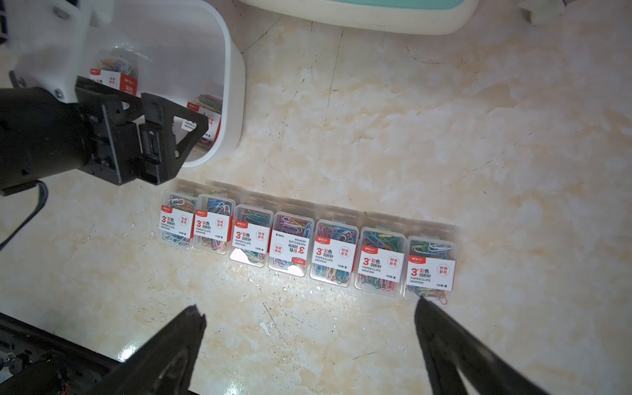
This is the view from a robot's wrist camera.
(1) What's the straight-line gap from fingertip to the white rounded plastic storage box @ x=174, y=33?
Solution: 34.7cm
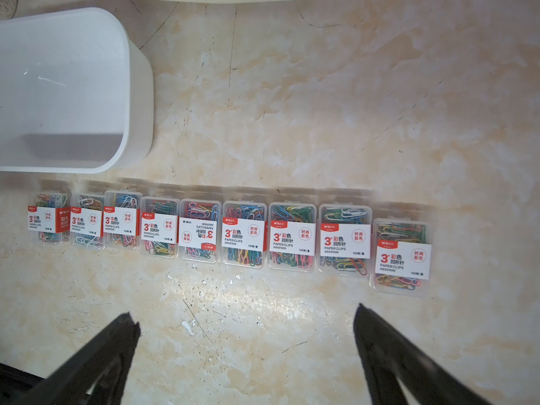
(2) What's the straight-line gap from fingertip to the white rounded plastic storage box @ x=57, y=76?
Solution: 41.4cm
